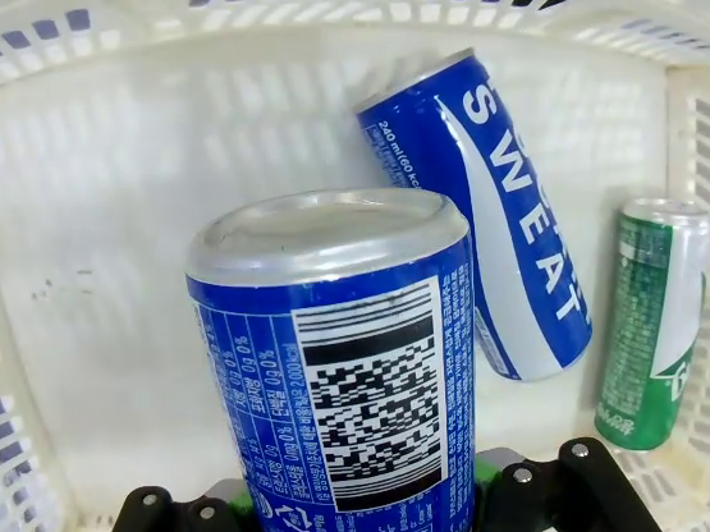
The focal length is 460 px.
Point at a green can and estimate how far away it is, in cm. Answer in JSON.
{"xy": [665, 242], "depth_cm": 17.7}
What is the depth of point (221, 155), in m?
0.178
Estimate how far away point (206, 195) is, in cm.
18.3
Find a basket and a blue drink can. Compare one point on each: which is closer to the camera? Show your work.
Basket: pixel (97, 127), depth ≈ 16.4 cm
Blue drink can: pixel (333, 299), depth ≈ 7.4 cm
Compare the depths: 7.4 < 16.4
Closer: blue drink can
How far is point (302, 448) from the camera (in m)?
0.084
